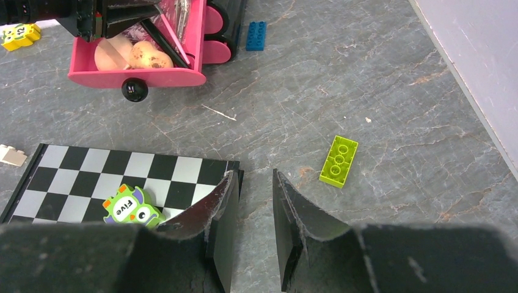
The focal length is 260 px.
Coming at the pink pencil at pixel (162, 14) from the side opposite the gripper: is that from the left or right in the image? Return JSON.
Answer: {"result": "left"}
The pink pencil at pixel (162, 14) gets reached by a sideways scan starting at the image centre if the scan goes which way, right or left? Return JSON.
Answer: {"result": "left"}
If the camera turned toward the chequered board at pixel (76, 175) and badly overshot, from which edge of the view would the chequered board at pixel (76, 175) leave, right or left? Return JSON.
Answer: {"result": "right"}
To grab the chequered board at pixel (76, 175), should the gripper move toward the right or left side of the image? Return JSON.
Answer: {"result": "left"}
